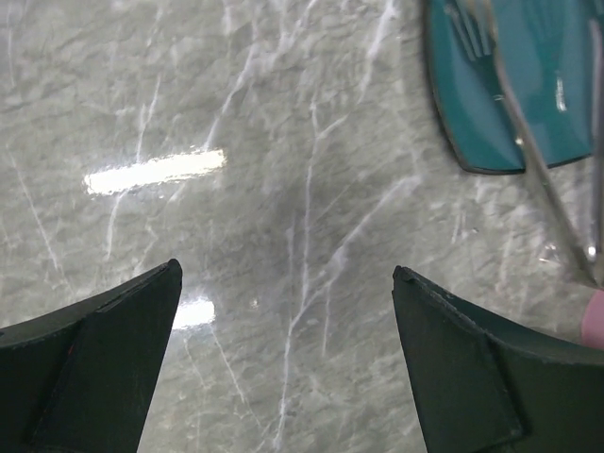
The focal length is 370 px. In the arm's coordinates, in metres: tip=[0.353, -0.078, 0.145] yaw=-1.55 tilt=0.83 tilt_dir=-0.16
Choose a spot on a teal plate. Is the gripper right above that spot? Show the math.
Teal plate: pixel (544, 33)
Spot straight below the gripper: (259, 240)
Gap right in the image ≈ 0.220 m
Gap up in the image ≈ 0.163 m
Image right, in the arm's axes = (cos(yaw), sin(yaw)) = (cos(-1.55), sin(-1.55)) = (0.021, -1.000)
Image up, in the arm's axes = (-sin(yaw), cos(yaw)) = (1.000, 0.021)
Move = gap right × image right + gap up × image up = 0.220 × (0.021, -1.000) + 0.163 × (1.000, 0.021) = (0.168, -0.217) m
Target = tip + move = (0.353, -0.078) + (0.168, -0.217) = (0.521, -0.295) m
Distance to move = √(0.168² + (-0.217)²) = 0.274 m
Lined up (within 0.02 m)? 0.274 ≥ 0.02, so no
